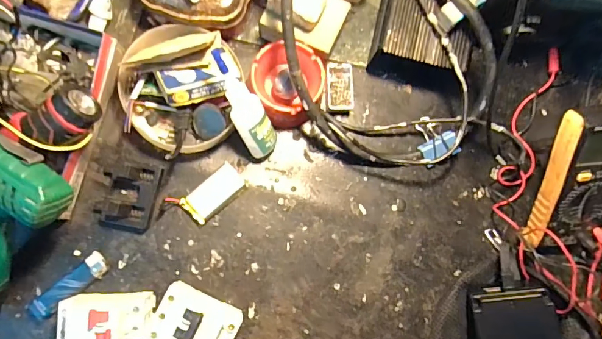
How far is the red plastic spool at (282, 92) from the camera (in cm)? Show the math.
Edge pixels: (281, 40), (281, 129)
Physical span ≈ 9.9 cm
Span in pixels = 129 − 40 = 89 px
Focal length ≈ 410 px
Depth = focal length × physical span / span in pixels = 410 × 9.9 / 89 = 45.6 cm
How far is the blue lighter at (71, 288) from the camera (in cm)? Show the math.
Edge pixels: (31, 317), (104, 258)
Physical span ≈ 9.5 cm
Span in pixels = √((104 − 31)² + (317 − 258)²) = 94 px
Depth = focal length × physical span / span in pixels = 410 × 9.5 / 94 = 41.4 cm
